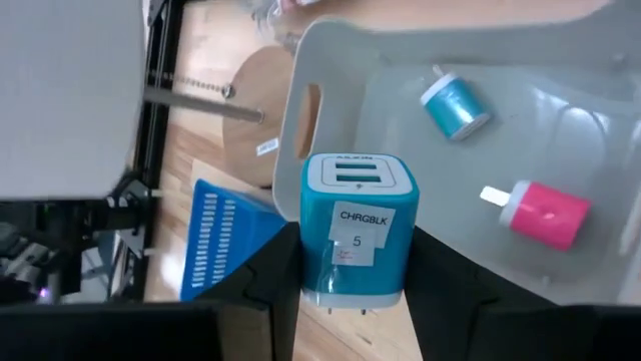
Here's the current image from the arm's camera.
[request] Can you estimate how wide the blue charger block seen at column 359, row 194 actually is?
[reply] 2.9 centimeters
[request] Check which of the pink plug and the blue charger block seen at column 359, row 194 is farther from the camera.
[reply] the pink plug
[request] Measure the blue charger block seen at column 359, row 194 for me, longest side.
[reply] 4.5 centimeters
